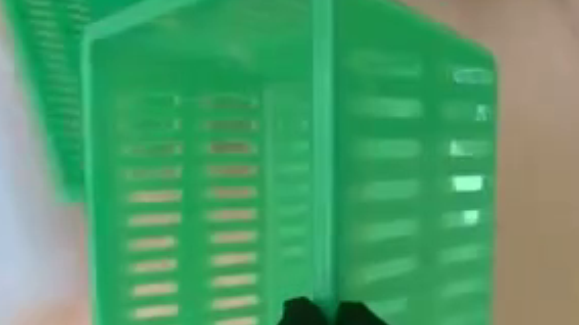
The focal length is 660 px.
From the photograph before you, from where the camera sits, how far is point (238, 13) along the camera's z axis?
15.6 centimetres

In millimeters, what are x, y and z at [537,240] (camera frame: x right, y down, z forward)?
(96, 30, 256)

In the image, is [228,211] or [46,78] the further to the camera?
[46,78]

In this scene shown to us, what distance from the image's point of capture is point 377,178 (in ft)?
0.408

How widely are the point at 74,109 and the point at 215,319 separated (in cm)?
20.1

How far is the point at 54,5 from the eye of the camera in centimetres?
38.3

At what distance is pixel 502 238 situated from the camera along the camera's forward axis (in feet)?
0.868

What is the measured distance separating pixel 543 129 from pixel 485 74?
0.354 feet

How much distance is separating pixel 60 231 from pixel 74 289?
3.6cm

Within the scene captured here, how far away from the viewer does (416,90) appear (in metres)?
0.136

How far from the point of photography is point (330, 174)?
104 millimetres

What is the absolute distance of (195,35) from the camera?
17.2 centimetres

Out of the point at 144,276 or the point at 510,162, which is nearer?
the point at 144,276

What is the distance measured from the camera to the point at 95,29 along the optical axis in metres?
0.178

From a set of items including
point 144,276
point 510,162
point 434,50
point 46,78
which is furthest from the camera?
point 46,78

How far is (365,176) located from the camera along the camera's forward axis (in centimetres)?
12.0

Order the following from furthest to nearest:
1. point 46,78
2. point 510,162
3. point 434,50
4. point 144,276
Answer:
point 46,78 → point 510,162 → point 144,276 → point 434,50

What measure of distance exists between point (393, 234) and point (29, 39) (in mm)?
291

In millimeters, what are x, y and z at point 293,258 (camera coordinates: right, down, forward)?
(1, 29, 200)

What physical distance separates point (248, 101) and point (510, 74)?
0.384ft

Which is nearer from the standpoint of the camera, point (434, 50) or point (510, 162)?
point (434, 50)

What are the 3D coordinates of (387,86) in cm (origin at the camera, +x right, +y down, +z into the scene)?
(1.8, -1.4, 12.7)

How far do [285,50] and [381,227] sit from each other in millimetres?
72
